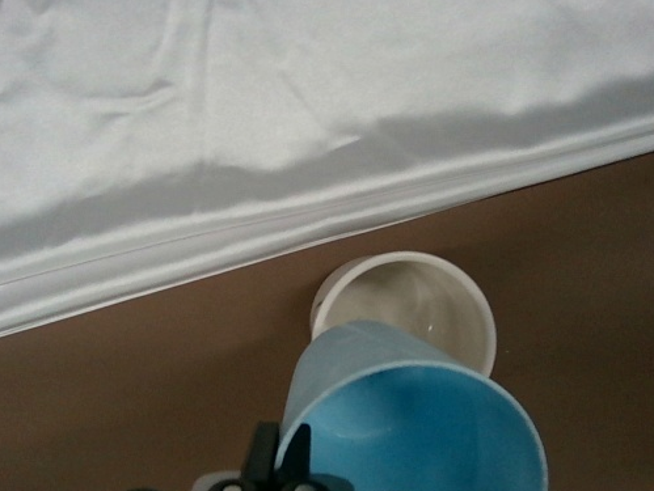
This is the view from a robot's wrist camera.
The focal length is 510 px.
How far from the camera would you say pixel <456, 177> is? Around 33.3 cm.
Depth to pixel <168, 265>, please. Around 31.7 cm.
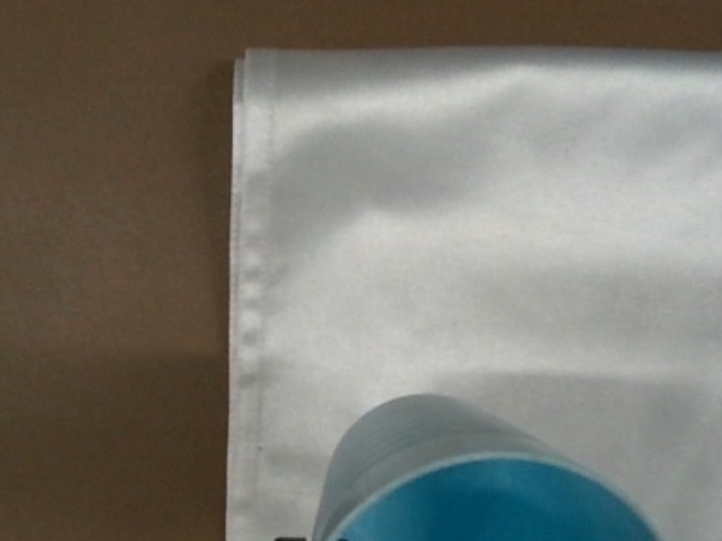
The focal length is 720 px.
How far from the camera would you say the cloth at pixel <589, 250> is? Around 28.9 cm.
Depth to pixel <481, 89>, please. Around 27.9 cm.
